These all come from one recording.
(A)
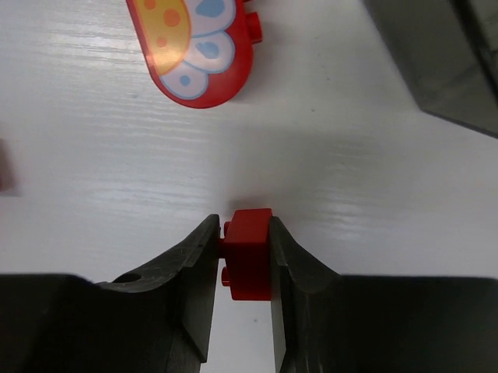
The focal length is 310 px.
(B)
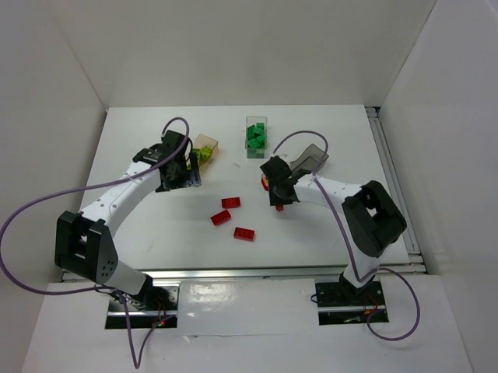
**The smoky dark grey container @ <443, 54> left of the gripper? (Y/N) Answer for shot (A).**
N.

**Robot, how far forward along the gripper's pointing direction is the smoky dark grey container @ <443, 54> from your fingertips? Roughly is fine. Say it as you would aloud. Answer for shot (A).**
One centimetre.

